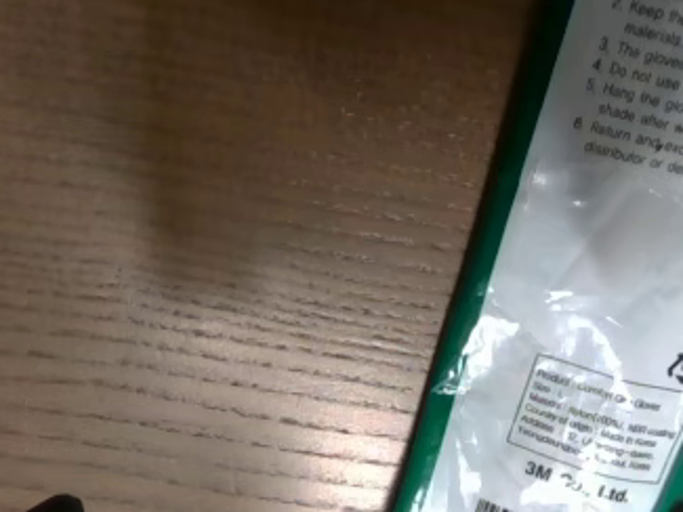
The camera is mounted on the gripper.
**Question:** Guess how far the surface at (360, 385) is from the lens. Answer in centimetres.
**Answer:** Roughly 15.0 cm.

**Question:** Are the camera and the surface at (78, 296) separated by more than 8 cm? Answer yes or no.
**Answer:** Yes.

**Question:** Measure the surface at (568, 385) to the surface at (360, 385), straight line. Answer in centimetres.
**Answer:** Roughly 4.4 cm.

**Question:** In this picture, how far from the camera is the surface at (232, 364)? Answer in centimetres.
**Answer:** Roughly 14.9 cm.

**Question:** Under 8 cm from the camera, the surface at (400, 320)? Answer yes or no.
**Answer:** No.

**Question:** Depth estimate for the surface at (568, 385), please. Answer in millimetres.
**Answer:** Roughly 136 mm.

